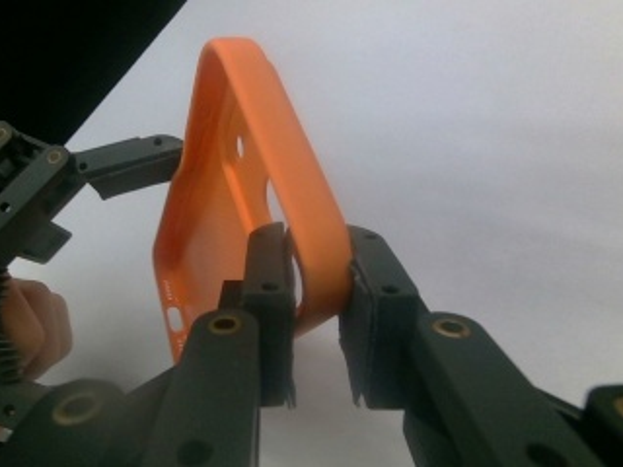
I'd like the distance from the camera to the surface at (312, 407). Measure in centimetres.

21.3

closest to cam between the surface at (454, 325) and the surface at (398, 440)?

surface at (454, 325)

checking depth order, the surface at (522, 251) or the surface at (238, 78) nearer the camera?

surface at (238, 78)

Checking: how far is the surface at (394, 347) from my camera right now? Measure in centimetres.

7.3

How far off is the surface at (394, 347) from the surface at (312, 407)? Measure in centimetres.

15.7

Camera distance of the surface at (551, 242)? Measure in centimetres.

21.3

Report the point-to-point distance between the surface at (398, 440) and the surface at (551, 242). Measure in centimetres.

11.9

